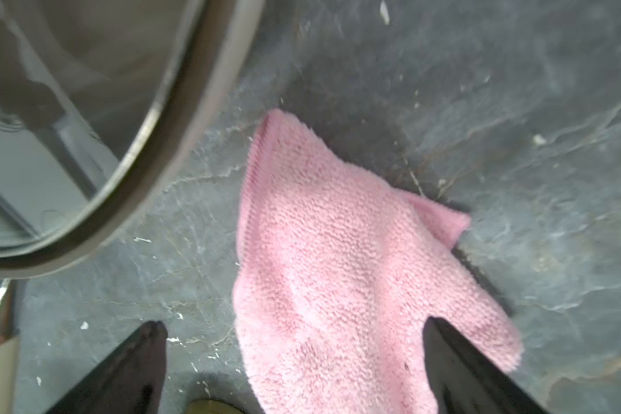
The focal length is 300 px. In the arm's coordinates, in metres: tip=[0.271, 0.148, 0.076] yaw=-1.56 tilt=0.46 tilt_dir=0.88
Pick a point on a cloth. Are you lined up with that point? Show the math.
Cloth: pixel (339, 245)
Where the gripper would land: (328, 274)
Gap right in the image ≈ 0.003 m
Gap up in the image ≈ 0.012 m
Image right, in the arm's axes = (cos(yaw), sin(yaw)) = (cos(-1.56), sin(-1.56)) = (0.011, -1.000)
Image up, in the arm's axes = (-sin(yaw), cos(yaw)) = (1.000, 0.011)
Move = gap right × image right + gap up × image up = 0.003 × (0.011, -1.000) + 0.012 × (1.000, 0.011) = (0.012, -0.003) m
Goal = tip + move = (0.271, 0.148) + (0.012, -0.003) = (0.283, 0.145) m
Distance to move = √(0.012² + (-0.003)²) = 0.012 m
Lined up (within 0.02 m)? 0.012 < 0.02, so yes
